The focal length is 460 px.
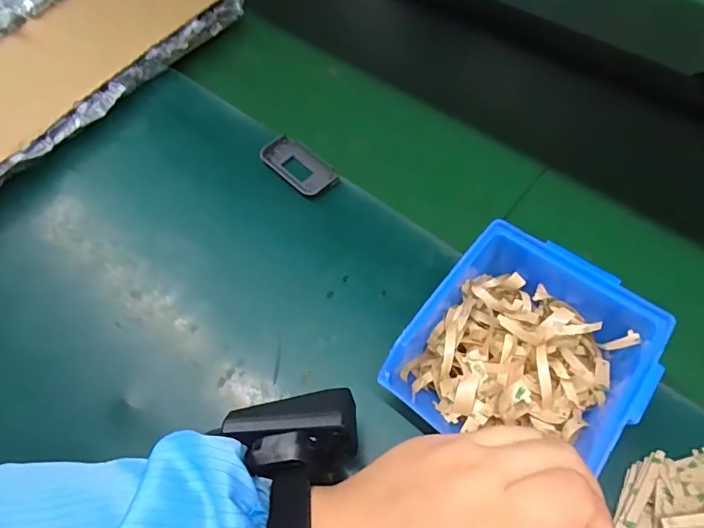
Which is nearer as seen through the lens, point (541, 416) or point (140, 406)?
point (541, 416)

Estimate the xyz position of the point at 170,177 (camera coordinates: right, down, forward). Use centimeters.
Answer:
(-16.6, -7.9, 42.0)

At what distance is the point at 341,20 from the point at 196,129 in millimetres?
452

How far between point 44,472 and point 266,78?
494 mm

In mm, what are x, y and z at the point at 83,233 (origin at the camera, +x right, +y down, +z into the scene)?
(-232, -26, 397)

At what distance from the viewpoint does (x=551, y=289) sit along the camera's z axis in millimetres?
315

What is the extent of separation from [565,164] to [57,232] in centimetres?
72.0

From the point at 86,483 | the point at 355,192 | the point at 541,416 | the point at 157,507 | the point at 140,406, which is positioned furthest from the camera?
the point at 355,192

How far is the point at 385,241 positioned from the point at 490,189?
121mm

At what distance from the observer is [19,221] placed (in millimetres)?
410

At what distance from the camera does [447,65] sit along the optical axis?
795 millimetres

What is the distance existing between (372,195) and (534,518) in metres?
0.278

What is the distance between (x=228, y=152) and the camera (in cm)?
42.6

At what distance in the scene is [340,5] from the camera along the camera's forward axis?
0.755m

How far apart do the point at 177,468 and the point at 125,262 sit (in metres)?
0.217

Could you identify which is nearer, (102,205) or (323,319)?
(323,319)

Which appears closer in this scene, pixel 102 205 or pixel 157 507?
pixel 157 507

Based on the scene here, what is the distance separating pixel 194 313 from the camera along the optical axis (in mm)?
353

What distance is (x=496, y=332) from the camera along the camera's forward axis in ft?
0.978

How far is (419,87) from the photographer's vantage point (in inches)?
32.74

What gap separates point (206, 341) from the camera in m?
0.338

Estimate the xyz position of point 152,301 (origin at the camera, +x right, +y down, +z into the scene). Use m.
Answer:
(-0.158, 0.030, 0.361)

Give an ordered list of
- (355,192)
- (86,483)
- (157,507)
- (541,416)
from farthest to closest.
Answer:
(355,192) → (541,416) → (86,483) → (157,507)
